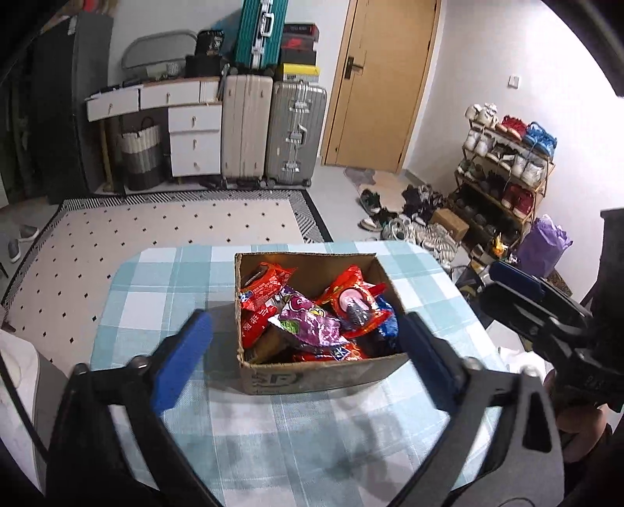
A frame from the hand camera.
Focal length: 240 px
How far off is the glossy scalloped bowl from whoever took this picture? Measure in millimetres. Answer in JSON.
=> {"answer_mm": null}
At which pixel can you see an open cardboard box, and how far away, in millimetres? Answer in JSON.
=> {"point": [312, 376], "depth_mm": 254}
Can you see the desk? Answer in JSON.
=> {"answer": true}
